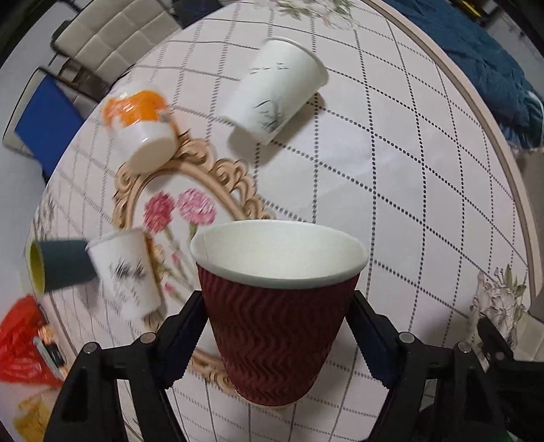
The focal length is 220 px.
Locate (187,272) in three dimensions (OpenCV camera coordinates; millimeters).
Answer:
(-90, 55, 221)

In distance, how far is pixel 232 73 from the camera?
222 mm

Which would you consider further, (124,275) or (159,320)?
(159,320)

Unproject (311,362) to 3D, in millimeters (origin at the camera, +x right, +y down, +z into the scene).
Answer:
(19, 70, 92)

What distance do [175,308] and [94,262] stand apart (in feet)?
0.35

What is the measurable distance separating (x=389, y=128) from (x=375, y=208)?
0.291ft

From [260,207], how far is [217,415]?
11.46 inches

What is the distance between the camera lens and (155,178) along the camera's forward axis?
0.760 feet

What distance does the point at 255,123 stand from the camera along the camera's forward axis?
165 millimetres

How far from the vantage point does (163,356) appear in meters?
0.06

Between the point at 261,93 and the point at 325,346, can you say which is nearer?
the point at 325,346

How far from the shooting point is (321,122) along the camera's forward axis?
0.20 meters

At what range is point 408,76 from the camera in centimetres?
18.8

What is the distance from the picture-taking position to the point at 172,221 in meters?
0.23

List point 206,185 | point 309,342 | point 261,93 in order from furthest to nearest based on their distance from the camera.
1. point 206,185
2. point 261,93
3. point 309,342

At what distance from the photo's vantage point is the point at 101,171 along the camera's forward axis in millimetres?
251

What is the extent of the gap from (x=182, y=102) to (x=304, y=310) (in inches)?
10.55

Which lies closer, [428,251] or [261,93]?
[261,93]

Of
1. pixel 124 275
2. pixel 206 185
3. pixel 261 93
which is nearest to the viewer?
pixel 261 93

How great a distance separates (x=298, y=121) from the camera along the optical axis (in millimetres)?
207

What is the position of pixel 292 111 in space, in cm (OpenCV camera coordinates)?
(1.7, -9.6, 17.6)

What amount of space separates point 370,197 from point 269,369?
0.559 feet

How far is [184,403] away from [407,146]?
0.44 m
